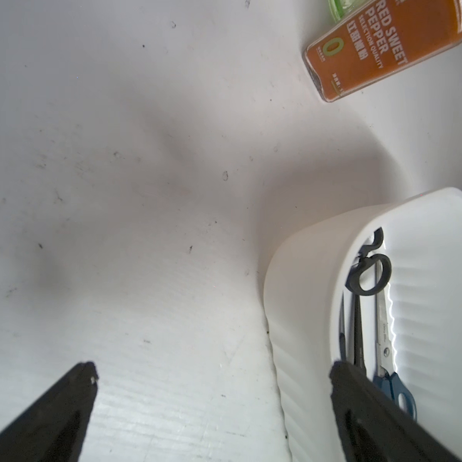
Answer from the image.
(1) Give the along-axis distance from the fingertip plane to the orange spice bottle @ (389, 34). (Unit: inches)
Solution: 4.4 in
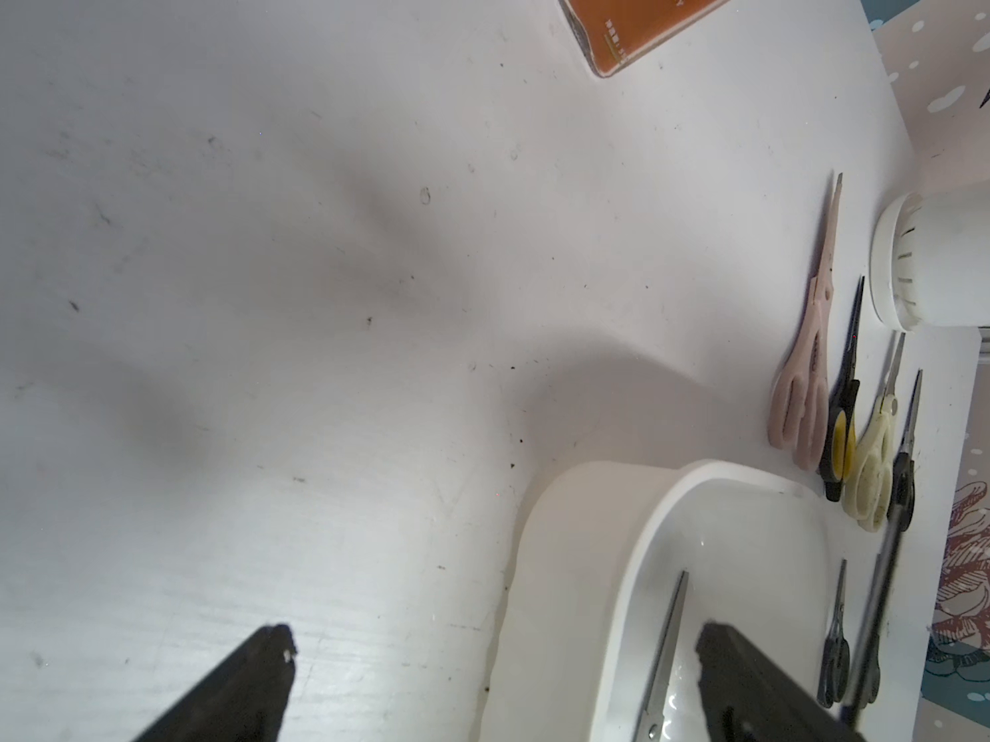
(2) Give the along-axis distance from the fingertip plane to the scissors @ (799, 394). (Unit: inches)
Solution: 8.8 in
